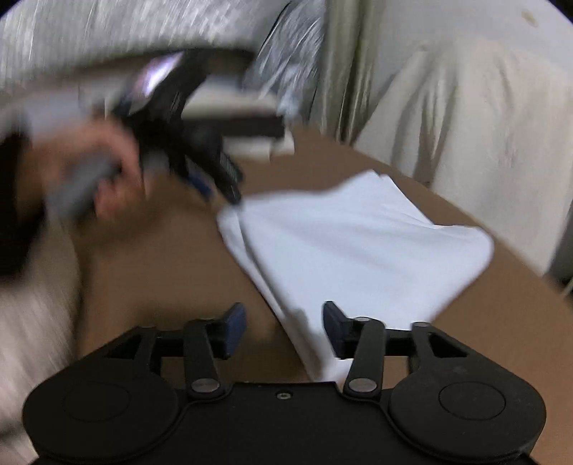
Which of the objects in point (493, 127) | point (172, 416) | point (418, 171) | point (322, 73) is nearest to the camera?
point (172, 416)

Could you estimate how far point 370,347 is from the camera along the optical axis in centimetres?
7.7

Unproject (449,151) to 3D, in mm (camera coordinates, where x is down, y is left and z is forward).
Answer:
(-263, -441, 586)

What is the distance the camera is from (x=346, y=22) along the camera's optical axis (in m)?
0.843

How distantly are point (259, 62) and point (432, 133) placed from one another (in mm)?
745

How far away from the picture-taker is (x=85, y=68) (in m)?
0.658

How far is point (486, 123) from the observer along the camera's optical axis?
1.626 ft

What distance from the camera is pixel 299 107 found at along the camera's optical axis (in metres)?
1.089

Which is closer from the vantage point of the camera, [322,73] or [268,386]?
[268,386]

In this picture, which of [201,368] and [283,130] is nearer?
[201,368]

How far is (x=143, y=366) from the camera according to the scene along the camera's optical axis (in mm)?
64

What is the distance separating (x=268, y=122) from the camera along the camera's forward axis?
19.81 inches

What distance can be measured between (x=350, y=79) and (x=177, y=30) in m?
0.753

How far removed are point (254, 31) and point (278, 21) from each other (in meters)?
0.112

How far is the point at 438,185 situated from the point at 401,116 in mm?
273

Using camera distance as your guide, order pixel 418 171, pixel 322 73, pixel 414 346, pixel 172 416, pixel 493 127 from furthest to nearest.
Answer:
1. pixel 322 73
2. pixel 418 171
3. pixel 493 127
4. pixel 414 346
5. pixel 172 416

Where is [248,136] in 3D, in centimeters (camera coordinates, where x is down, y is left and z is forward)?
(-22.9, 6.7, 50.7)

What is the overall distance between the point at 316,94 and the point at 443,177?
0.721 meters

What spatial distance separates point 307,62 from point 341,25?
9.50 inches

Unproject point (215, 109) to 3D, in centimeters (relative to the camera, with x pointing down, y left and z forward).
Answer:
(-27.0, 12.7, 46.1)

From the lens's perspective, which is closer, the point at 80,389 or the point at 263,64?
the point at 80,389

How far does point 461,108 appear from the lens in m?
0.531

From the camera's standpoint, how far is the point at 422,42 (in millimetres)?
644
